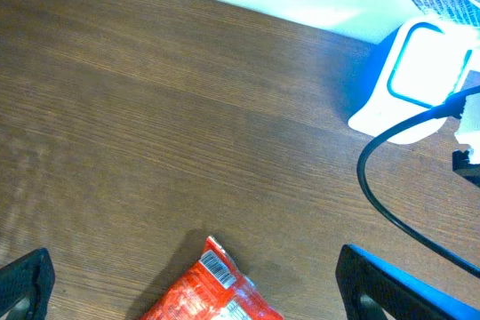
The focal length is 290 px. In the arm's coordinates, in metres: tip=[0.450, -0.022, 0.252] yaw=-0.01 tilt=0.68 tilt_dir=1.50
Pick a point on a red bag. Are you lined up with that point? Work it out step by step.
Red bag: at (212, 293)
Going straight down, the gripper lands at: (185, 236)
Error right in the picture ~ 0.030 m
Error up in the picture ~ -0.057 m
Picture right, in the arm's axes = (cos(yaw), sin(yaw)) = (cos(-0.01), sin(-0.01)) = (1.000, -0.010)
Picture up, in the arm's axes = (-sin(yaw), cos(yaw)) = (0.010, 1.000)
Move = error right * picture right + error up * picture up = 0.030 * (1.000, -0.010) + (-0.057) * (0.010, 1.000) = (0.029, -0.057) m
Target = tip + move = (0.450, -0.022) + (0.029, -0.057) = (0.479, -0.079) m
Distance to move = sqrt(0.029**2 + (-0.057)**2) = 0.064 m
Lined up (within 0.02 m)? 0.064 >= 0.02, so no
